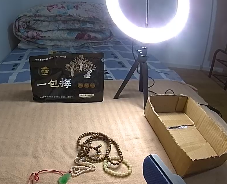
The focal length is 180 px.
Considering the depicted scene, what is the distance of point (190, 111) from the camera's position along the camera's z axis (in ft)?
1.843

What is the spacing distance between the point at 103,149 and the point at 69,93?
0.239m

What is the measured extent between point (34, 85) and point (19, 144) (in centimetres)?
21.9

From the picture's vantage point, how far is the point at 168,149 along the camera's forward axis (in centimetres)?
40.6

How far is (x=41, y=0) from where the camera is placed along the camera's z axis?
4.506 ft

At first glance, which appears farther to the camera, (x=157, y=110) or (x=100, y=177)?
(x=157, y=110)

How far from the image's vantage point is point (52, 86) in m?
0.551

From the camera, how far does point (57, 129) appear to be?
446mm

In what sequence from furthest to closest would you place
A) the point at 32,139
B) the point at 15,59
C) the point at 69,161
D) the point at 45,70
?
the point at 15,59 → the point at 45,70 → the point at 32,139 → the point at 69,161

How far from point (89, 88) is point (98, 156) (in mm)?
251

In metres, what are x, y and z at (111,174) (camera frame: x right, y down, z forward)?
(0.003, 0.171, 0.348)

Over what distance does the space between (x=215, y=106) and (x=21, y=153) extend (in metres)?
1.552

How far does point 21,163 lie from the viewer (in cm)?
32.5

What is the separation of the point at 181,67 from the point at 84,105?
1933mm

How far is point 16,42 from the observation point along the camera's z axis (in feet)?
3.984

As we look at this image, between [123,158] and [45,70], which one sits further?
[45,70]

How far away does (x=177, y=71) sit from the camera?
6.658ft

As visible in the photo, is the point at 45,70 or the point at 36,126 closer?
the point at 36,126

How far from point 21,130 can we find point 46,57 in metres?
0.234

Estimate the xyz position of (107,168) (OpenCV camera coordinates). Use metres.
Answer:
(-0.006, 0.160, 0.355)

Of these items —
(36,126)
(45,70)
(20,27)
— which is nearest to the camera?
(36,126)

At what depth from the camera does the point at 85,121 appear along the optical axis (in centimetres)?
49.5

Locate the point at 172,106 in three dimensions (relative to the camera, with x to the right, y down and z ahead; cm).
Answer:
(20.0, 4.5, 57.9)
